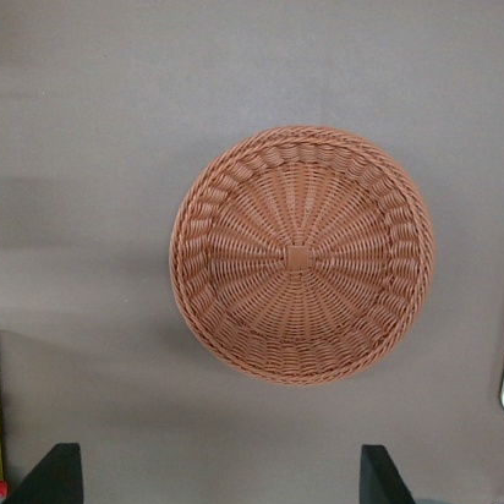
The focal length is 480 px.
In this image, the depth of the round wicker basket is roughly 57 cm.
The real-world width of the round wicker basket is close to 29 cm.
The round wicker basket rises 6 cm from the table.
